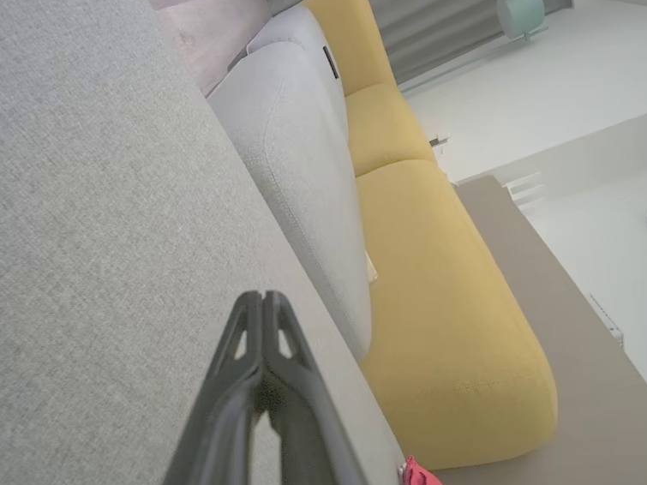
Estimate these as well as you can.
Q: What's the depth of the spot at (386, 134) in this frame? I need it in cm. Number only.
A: 204.6
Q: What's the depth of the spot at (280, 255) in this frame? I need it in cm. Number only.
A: 42.8
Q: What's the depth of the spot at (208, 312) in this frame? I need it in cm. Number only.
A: 25.3
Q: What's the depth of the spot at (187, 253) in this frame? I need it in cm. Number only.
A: 25.3
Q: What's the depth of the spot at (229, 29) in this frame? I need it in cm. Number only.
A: 201.5
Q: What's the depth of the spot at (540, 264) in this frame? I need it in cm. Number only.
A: 148.3
